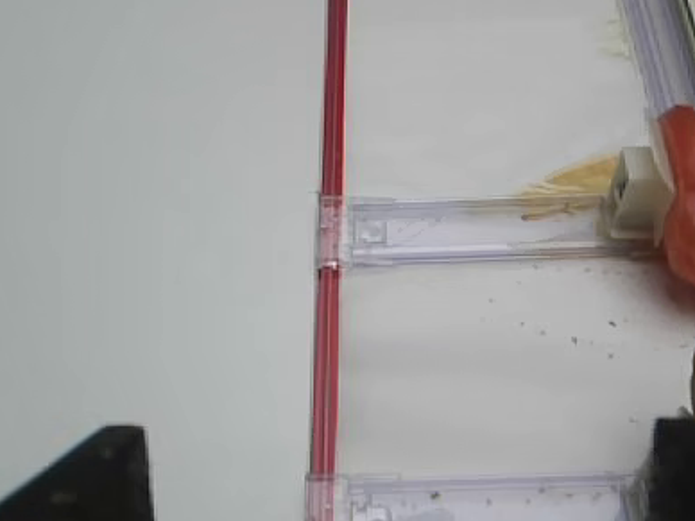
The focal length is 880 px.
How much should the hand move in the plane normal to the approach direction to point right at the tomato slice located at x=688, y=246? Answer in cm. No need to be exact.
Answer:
12 centimeters to the right, 5 centimeters down
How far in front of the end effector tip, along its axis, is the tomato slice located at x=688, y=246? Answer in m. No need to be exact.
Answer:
around 0.23 meters
